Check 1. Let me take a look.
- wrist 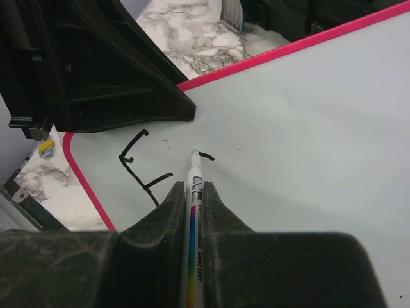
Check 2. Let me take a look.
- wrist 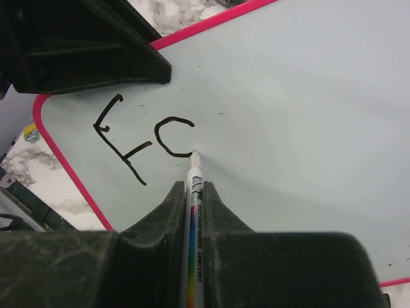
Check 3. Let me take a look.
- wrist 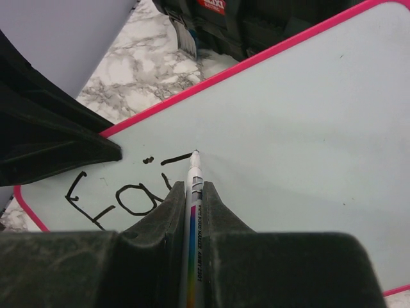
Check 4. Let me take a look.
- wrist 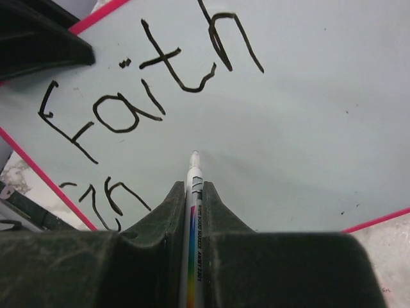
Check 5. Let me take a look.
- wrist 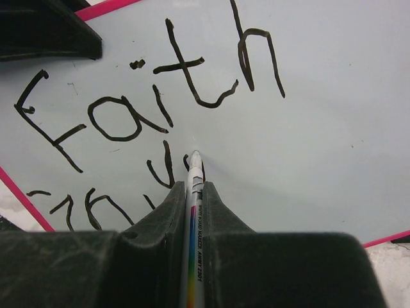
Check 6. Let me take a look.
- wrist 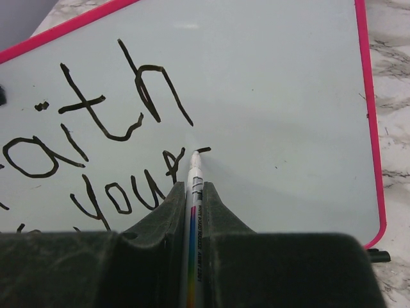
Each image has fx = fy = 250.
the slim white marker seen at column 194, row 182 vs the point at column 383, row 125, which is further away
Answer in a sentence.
The point at column 383, row 125 is farther.
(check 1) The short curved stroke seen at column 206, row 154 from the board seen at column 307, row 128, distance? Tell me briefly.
Close to 74 mm.
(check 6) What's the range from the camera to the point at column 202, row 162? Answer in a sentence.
It's roughly 195 mm from the lens.
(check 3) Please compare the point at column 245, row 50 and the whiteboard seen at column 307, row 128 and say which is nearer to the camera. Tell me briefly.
the whiteboard seen at column 307, row 128
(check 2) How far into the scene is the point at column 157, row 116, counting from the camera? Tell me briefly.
Estimated at 176 mm.
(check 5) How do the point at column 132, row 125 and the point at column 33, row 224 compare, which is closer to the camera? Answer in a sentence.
The point at column 132, row 125 is the nearer one.
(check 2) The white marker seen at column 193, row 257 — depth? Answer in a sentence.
The white marker seen at column 193, row 257 sits about 90 mm away.
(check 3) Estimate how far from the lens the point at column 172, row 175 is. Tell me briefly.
213 mm or so.
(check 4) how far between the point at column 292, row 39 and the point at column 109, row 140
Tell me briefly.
About 164 mm apart.
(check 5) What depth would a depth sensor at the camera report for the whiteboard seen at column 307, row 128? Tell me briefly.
About 193 mm from the camera.
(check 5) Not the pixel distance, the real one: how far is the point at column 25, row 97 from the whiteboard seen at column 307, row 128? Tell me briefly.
About 199 mm, straight-line.
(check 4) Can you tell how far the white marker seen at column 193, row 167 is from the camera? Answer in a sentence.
I'd estimate 167 mm.
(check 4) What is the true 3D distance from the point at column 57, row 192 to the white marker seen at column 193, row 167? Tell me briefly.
154 mm
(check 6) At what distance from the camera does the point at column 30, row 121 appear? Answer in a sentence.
I'd say 171 mm.
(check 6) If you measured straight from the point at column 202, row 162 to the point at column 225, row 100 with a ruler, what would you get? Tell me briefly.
Around 50 mm, point to point.
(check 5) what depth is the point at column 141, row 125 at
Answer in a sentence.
That's 178 mm.
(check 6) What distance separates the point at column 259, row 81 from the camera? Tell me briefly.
Around 174 mm.
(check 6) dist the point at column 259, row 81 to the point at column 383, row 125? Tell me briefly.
~232 mm
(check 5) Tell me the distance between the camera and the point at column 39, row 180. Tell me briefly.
190 mm or so.
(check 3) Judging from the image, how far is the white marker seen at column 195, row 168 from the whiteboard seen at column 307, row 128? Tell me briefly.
98 mm or so.
